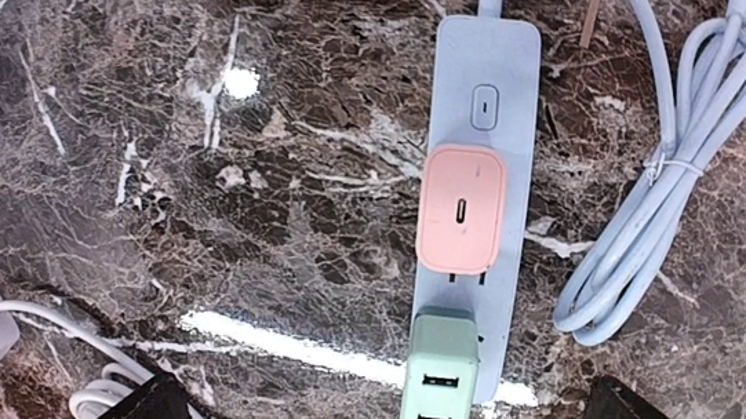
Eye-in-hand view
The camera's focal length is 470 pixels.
To line up with the gripper, the pink charger should be shifted sideways, as seen in the image, to the left.
Sliding the green adapter over to the pink charger would move it in the image in this vertical direction: up.
As seen in the photo, from the gripper the green adapter is off to the right.
